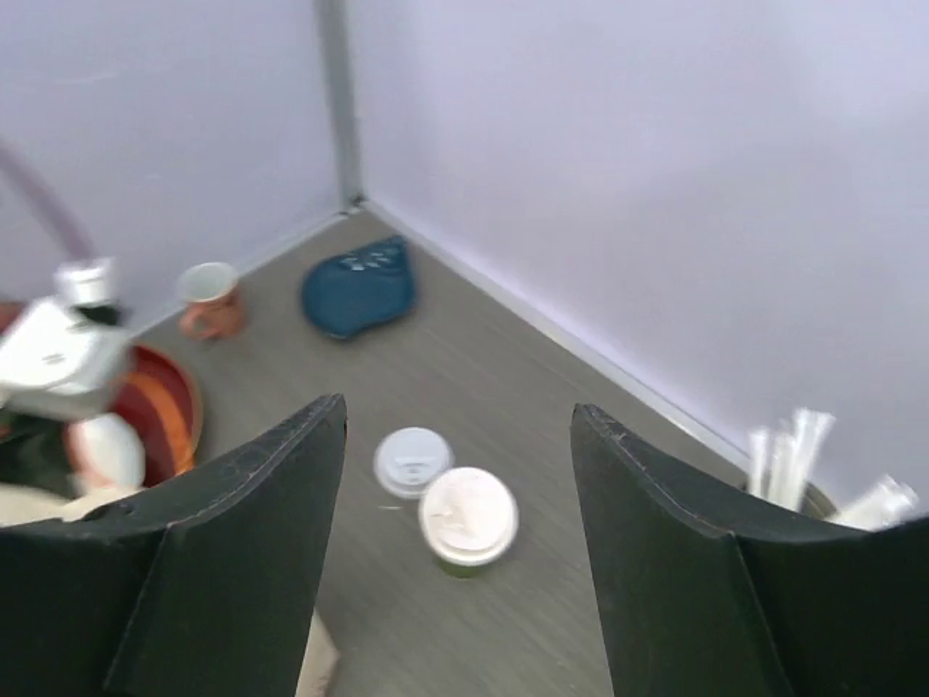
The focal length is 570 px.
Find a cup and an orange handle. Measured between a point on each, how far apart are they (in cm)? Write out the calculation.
Cup: pixel (208, 286), depth ≈ 75.5 cm
Orange handle: pixel (195, 325), depth ≈ 72.5 cm
Difference in the image plane ≈ 5.4 cm
Depth difference = 75.5 − 72.5 = 3.0 cm
Total distance = √(difference in the image plane² + depth difference²) = √(5.4² + 3.0²) = 6.2 cm
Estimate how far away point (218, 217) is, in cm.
84.0
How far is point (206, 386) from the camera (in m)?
0.726
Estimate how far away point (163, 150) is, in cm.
72.5
